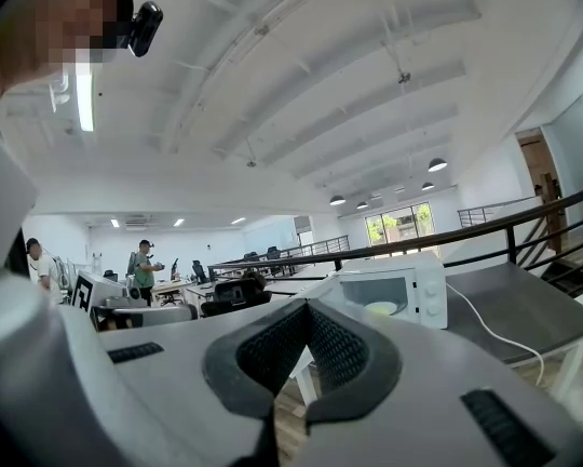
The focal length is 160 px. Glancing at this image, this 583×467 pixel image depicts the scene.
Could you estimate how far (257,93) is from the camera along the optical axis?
2.218 meters

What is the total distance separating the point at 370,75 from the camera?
1.891 metres

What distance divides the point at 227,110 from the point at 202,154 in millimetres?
1451

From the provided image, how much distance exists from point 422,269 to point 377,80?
11.363 feet

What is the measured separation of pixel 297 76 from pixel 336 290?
3059 millimetres

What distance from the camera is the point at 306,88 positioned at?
2073 mm

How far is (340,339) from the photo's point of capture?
7.4 cm

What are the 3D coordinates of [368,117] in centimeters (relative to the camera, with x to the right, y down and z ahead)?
(176.2, -270.6, 300.0)

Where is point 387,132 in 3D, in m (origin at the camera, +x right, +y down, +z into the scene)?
(2.503, -2.671, 3.410)

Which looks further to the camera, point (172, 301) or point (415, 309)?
point (172, 301)

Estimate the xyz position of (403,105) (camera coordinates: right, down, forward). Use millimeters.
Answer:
(2407, -2797, 2458)

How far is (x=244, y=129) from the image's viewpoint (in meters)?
3.060

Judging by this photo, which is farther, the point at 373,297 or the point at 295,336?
the point at 373,297

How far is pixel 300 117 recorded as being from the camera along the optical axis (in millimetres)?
2985

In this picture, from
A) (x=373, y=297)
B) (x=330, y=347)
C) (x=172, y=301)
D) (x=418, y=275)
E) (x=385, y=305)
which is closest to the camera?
(x=330, y=347)

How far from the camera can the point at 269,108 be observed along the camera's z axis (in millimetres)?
2582

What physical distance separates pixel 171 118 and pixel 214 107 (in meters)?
0.782

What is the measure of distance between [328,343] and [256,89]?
3233 mm

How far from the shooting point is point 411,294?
0.504m

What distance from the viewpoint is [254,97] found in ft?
7.552

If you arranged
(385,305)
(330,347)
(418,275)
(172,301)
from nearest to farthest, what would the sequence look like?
1. (330,347)
2. (418,275)
3. (385,305)
4. (172,301)

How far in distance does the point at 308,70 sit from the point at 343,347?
3.148m

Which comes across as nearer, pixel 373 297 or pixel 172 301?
pixel 373 297
